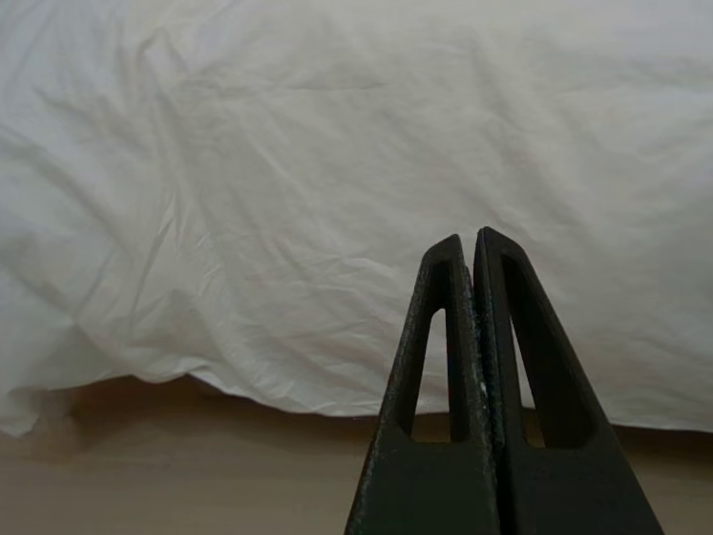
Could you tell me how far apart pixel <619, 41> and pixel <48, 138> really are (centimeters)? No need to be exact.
Just about 54 centimeters.
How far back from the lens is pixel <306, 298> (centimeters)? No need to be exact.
Roughly 63 centimeters.
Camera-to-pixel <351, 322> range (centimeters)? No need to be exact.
It's roughly 63 centimeters from the lens.
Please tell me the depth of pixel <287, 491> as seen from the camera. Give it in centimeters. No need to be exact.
Its depth is about 86 centimeters.
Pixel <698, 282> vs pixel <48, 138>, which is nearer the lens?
Pixel <698, 282>, I think.
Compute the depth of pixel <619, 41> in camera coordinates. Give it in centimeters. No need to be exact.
51 centimeters or so.
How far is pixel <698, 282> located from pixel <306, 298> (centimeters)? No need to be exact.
Close to 37 centimeters.
